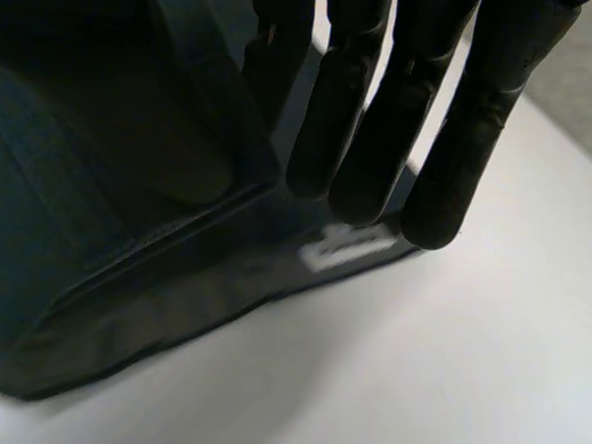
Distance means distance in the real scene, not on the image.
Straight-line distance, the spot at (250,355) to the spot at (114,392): 6.0 centimetres.
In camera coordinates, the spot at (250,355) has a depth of 20.4 centimetres.
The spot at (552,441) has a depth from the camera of 25.2 centimetres.
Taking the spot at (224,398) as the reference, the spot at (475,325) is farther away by 9.3 centimetres.
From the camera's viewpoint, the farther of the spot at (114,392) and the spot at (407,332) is the spot at (407,332).
